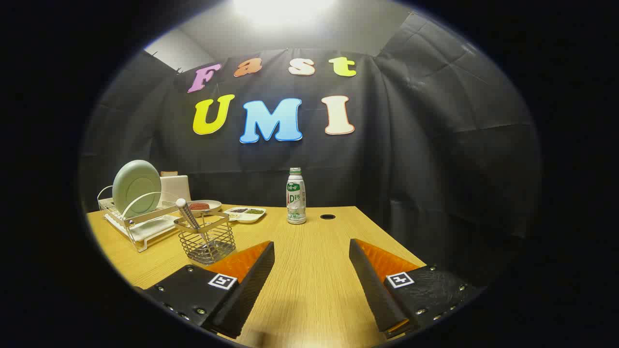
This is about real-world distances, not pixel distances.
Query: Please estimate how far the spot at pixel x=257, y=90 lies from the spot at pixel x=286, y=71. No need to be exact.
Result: ~25 centimetres
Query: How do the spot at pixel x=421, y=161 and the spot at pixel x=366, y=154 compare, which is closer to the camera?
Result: The spot at pixel x=421, y=161
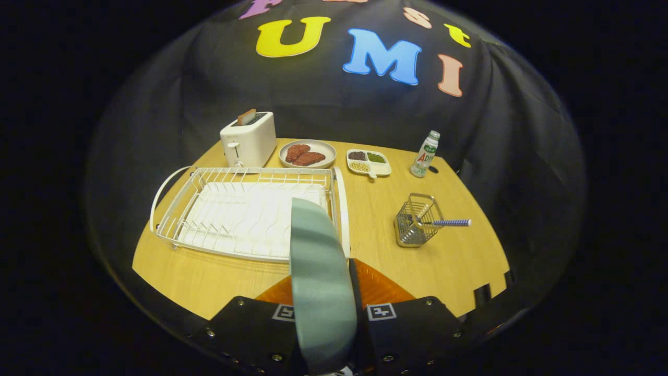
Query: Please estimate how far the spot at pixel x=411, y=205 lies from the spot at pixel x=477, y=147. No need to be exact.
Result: ~86 centimetres
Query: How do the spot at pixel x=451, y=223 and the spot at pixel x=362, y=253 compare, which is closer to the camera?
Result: The spot at pixel x=451, y=223
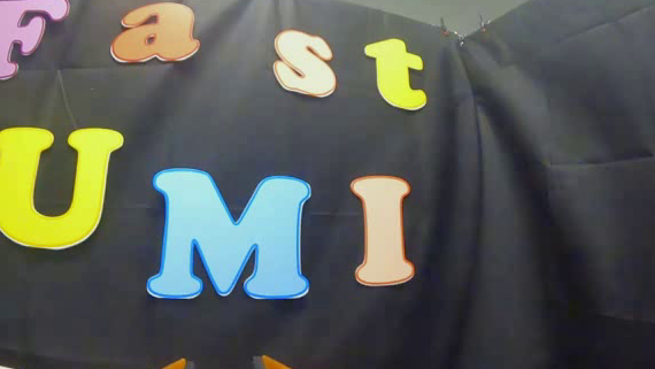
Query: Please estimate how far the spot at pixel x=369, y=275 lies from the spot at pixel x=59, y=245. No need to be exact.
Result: ~71 centimetres
